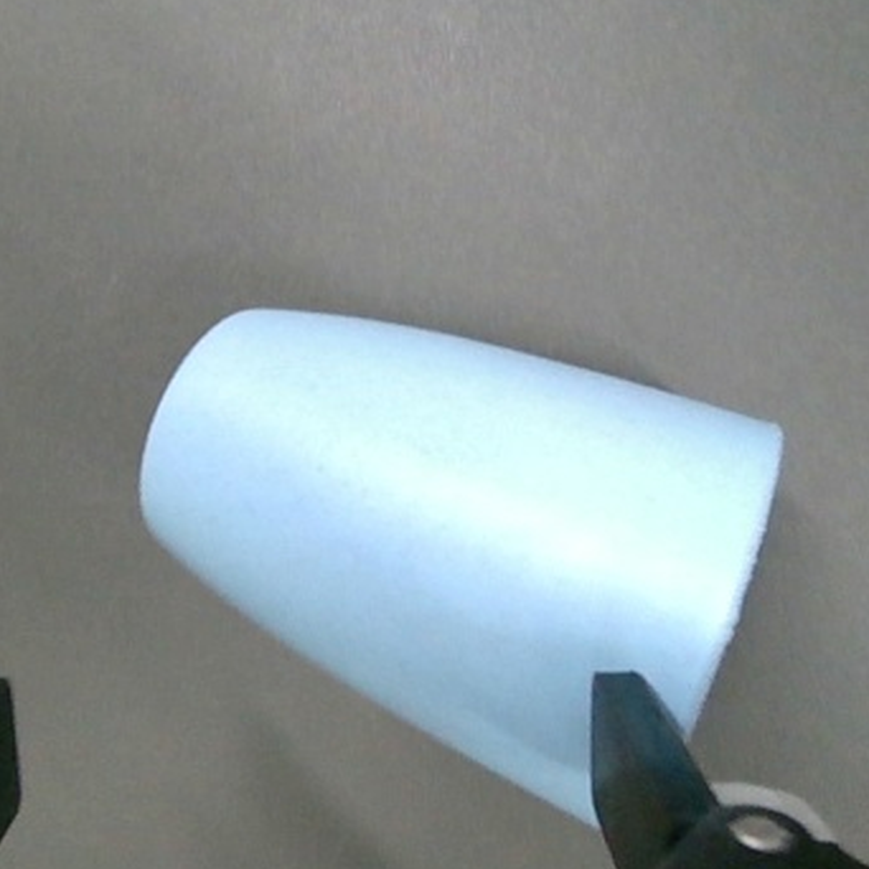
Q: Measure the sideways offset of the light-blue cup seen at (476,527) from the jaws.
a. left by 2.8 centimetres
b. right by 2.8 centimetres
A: b
